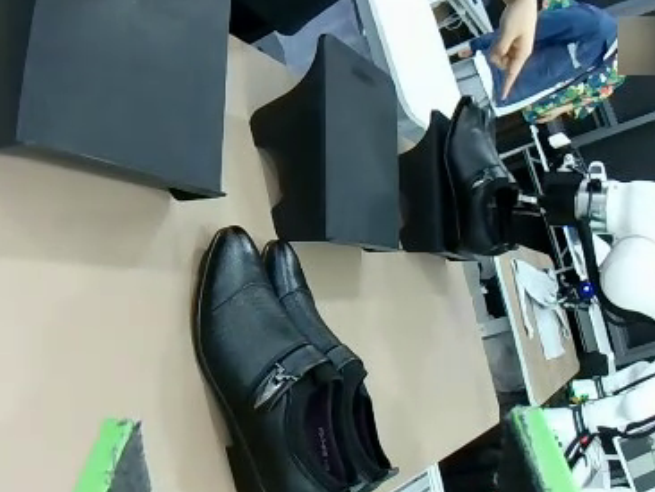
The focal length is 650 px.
How far back from the lens is the point at (303, 233), in meters?
0.722 meters

Tell me the distance from the viewpoint to the point at (365, 326). (in meters)
0.858 meters

What's the depth to the point at (187, 126), in meters?
0.517 meters

what's the real distance the point at (365, 326) to the point at (423, 174)
(in meters)
0.330 meters

